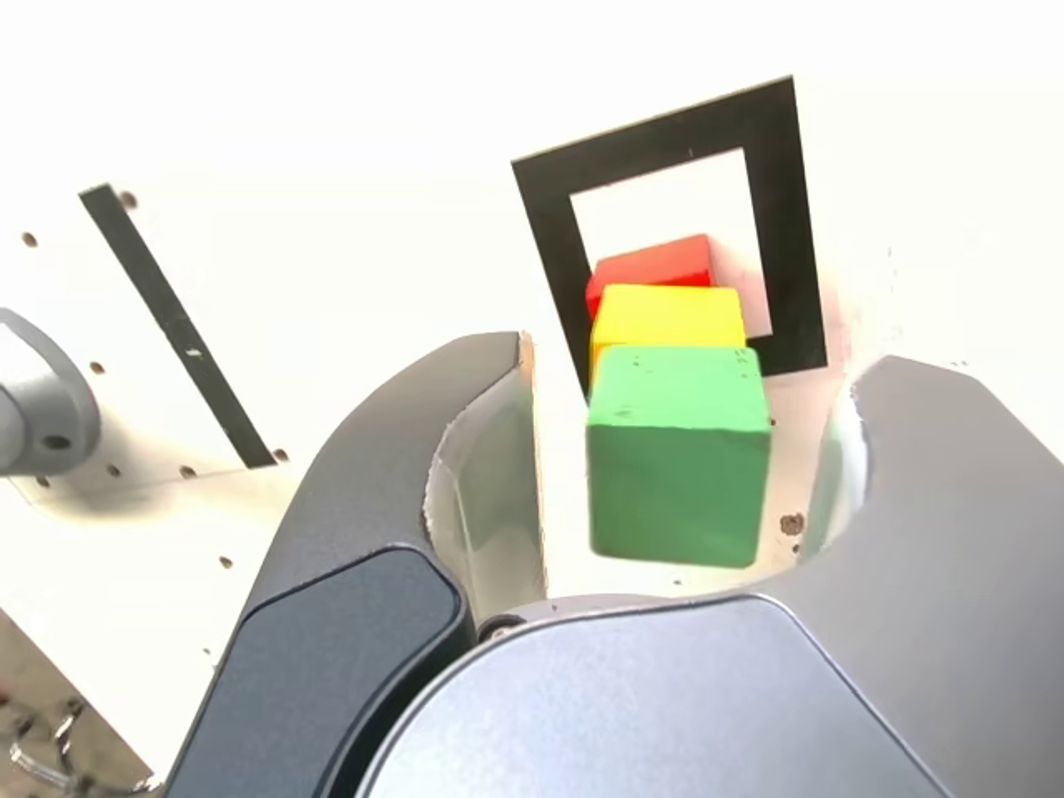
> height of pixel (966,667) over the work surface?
20.0 centimeters
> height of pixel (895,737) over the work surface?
20.7 centimeters
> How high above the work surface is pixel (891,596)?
19.3 centimeters
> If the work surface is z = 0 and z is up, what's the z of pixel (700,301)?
5.1 centimeters
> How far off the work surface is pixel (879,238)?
0.0 centimeters
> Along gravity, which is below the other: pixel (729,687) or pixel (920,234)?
Pixel (920,234)
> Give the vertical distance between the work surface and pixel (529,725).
21.0 centimeters
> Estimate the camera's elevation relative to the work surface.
24.1 centimeters
